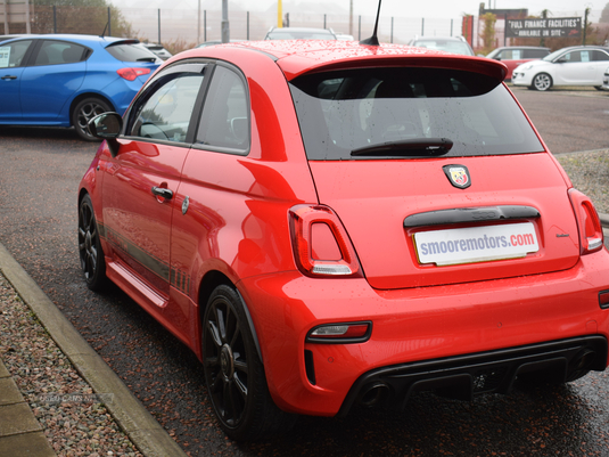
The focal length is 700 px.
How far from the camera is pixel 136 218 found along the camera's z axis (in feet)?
12.7

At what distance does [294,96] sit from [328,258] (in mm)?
722

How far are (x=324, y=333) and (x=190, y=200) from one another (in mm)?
1074

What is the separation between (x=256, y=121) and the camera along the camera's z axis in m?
2.90

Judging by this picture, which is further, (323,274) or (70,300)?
(70,300)

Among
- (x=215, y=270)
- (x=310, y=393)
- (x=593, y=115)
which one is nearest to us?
(x=310, y=393)

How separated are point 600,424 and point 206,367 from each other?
1.78m

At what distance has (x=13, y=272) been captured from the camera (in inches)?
199

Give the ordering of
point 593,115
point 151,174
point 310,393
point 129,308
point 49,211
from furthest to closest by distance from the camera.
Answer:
point 593,115
point 49,211
point 129,308
point 151,174
point 310,393

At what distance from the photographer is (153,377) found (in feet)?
11.9

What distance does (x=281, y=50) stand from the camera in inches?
124

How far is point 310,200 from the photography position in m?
2.57

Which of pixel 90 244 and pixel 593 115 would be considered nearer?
pixel 90 244

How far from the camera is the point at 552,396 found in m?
3.40

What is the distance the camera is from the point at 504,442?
2.97m

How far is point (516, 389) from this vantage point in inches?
134

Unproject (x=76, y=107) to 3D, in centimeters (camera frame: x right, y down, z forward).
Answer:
(-378, -200, 1170)

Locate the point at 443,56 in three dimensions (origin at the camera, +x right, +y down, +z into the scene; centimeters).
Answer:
(59, -73, 296)

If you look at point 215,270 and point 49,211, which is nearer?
point 215,270

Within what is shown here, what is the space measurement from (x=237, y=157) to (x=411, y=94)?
0.78 metres

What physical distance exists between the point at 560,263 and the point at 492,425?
32.7 inches

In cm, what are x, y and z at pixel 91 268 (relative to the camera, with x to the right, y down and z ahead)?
(-150, 28, 496)

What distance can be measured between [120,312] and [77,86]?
26.0 ft
